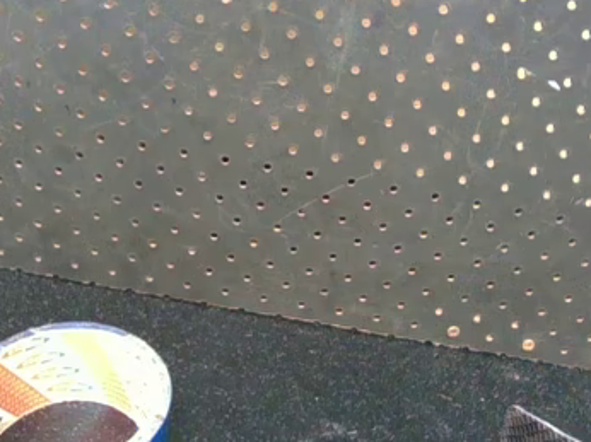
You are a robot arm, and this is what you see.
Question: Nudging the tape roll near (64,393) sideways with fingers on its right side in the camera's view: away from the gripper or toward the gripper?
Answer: Away from the gripper

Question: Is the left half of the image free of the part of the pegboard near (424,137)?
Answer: Yes

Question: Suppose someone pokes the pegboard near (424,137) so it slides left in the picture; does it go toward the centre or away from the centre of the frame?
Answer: Toward the centre

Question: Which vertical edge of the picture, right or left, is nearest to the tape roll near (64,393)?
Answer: Left

